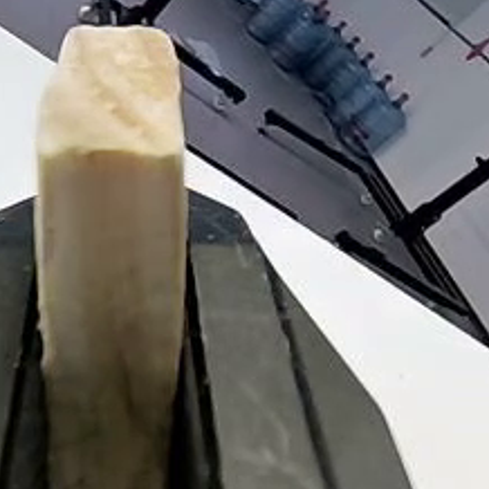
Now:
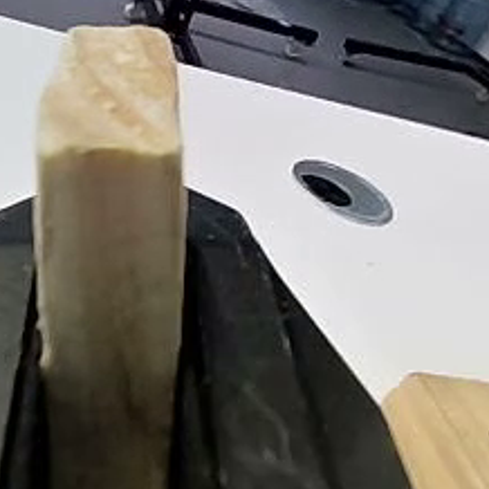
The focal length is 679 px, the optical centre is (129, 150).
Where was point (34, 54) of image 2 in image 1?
[25, 87]
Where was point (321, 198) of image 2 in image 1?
hidden
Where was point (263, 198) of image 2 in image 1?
hidden
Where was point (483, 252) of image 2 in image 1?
hidden
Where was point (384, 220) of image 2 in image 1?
hidden
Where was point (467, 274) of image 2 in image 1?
hidden
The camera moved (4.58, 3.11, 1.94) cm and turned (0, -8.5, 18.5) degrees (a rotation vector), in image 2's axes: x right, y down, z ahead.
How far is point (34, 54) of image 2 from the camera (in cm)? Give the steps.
Match in image 1: (25, 87)
Lens distortion: small
Without the rotation = (25, 87) rotated by (0, 8.5, -18.5) degrees = (110, 108)
Disparity in x = 110 - 34 = 76 px
Pixels from centre = 110 - 129 = -19 px
Depth = (focal length * move right - pixels from centre * move ahead) / disparity = (679 * 4.58 - (-19) * 1.94) / 76 = (3109.82 - (-36.86)) / 76 = 3146.68 / 76 = 41.4 cm
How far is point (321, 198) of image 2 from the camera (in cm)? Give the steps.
Match in image 1: hidden, so can't triangulate
Estimated depth: about 37.0 cm
